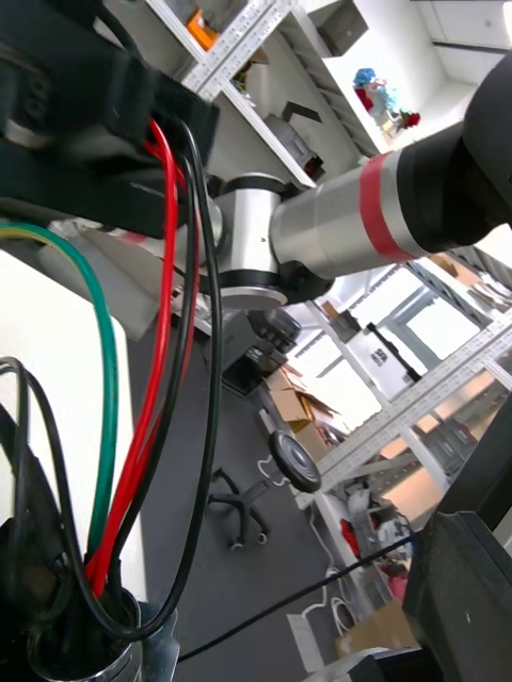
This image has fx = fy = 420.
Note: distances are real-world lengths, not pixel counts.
Operator: Point (x=466, y=449) to point (x=355, y=351), how far? Tell me briefly.
Robot: About 0.97m, straight-line.
Operator: Depth estimate for point (x=304, y=393), please. Tell me briefly.
Robot: I'd estimate 3.14m.
Operator: How much farther off is point (x=452, y=91) than point (x=466, y=449)? Tell me briefly.
Robot: 0.91m behind.
